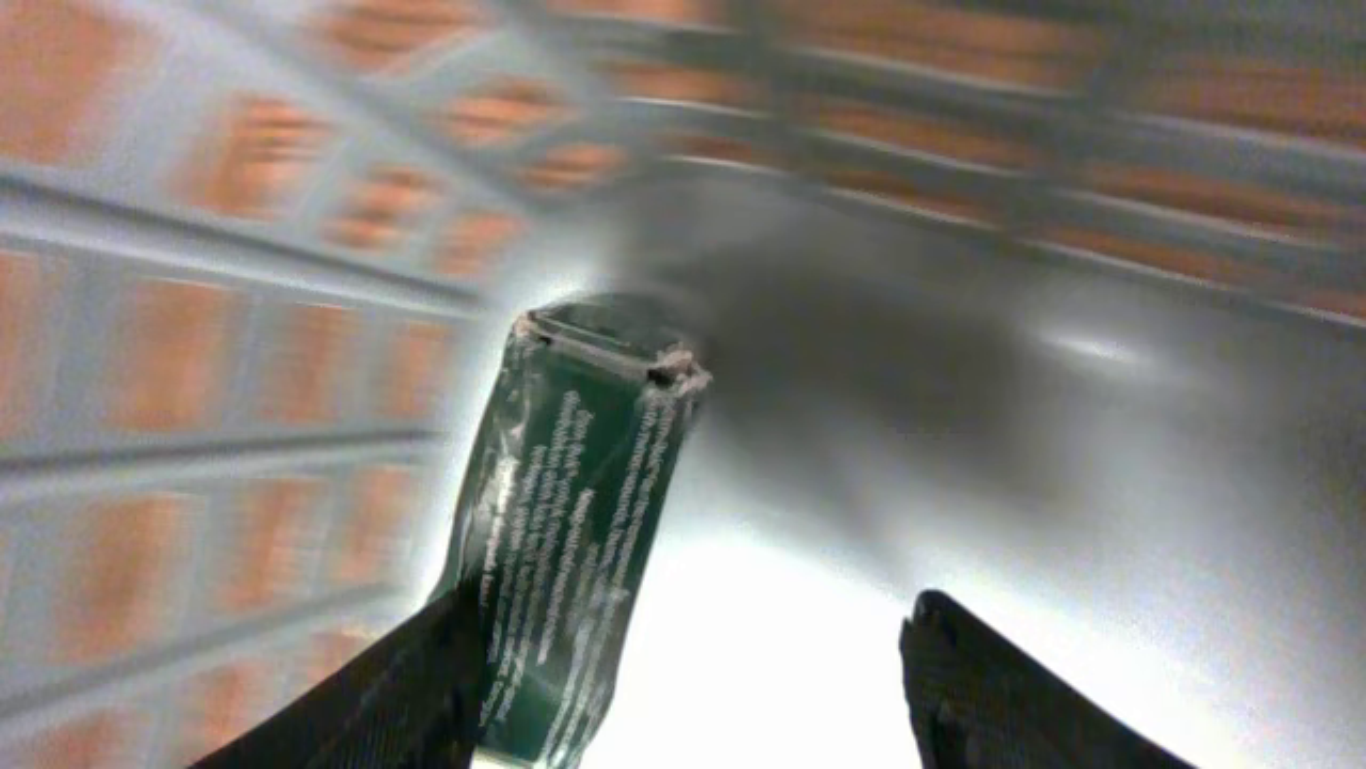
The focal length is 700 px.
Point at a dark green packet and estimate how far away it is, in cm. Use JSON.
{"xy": [605, 381], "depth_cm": 8.5}
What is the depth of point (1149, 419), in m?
0.119
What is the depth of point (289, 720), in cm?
6.3
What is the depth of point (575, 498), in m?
0.086
